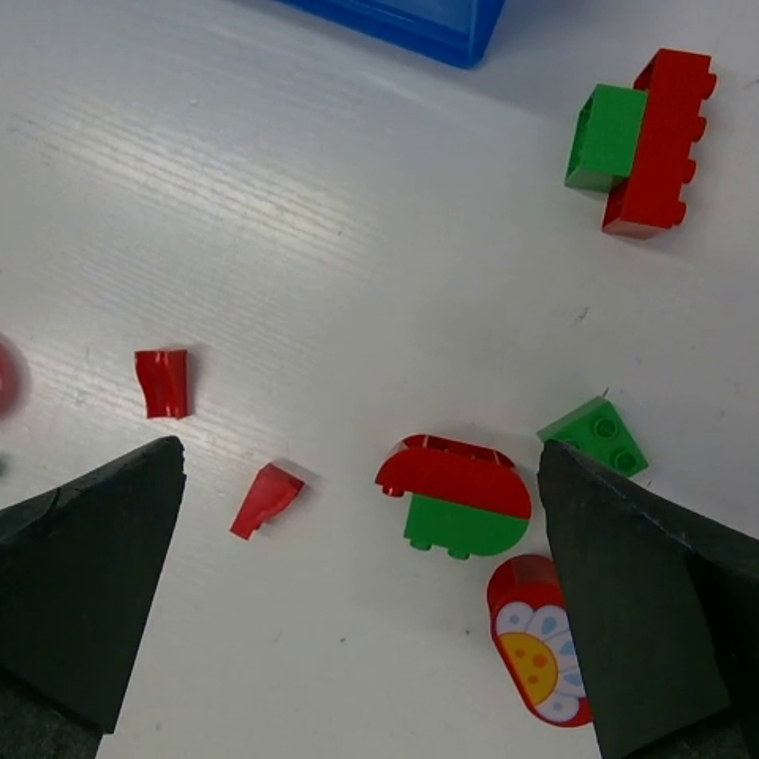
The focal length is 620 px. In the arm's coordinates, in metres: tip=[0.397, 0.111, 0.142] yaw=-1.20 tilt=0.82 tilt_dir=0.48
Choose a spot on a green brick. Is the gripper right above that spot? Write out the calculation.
Green brick: pixel (609, 127)
Where the gripper would land: (407, 399)
Gap right in the image ≈ 0.078 m
Gap up in the image ≈ 0.106 m
Image right, in the arm's axes = (cos(yaw), sin(yaw)) = (cos(-1.20), sin(-1.20)) = (0.362, -0.932)
Image up, in the arm's axes = (-sin(yaw), cos(yaw)) = (0.932, 0.362)
Move = gap right × image right + gap up × image up = 0.078 × (0.362, -0.932) + 0.106 × (0.932, 0.362) = (0.127, -0.034) m
New position = tip + move = (0.397, 0.111) + (0.127, -0.034) = (0.524, 0.077) m
Distance to move = √(0.127² + (-0.034)²) = 0.131 m
Lined up (within 0.02 m)? 0.131 ≥ 0.02, so no
